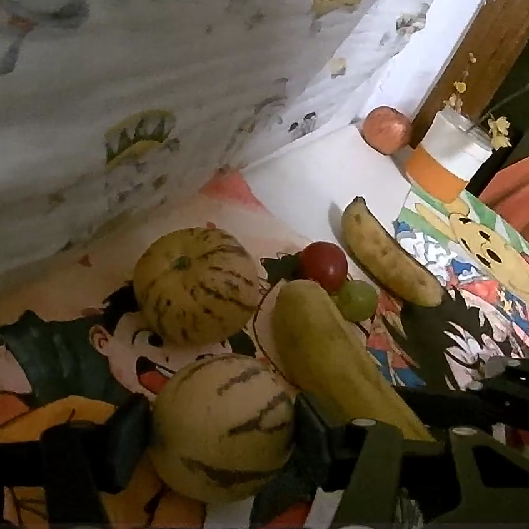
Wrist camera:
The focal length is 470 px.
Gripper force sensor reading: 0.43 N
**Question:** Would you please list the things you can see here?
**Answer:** There are two striped melons, a banana, a long yellowish-green fruit or vegetable, a small red round fruit, a small green round fruit, a reddish round fruit at the back, an orange-and-white cup and cartoon pictures.

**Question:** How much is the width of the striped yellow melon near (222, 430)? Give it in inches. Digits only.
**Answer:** 1.7

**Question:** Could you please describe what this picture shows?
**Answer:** A gripper is held over a surface covered in cartoon pictures, with assorted fruit lying on it and a white patterned covering behind.

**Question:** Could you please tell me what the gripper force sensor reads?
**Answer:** 0.43 N

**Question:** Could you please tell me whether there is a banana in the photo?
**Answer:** Yes, there is.

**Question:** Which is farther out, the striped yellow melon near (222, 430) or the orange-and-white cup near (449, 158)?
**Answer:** orange-and-white cup

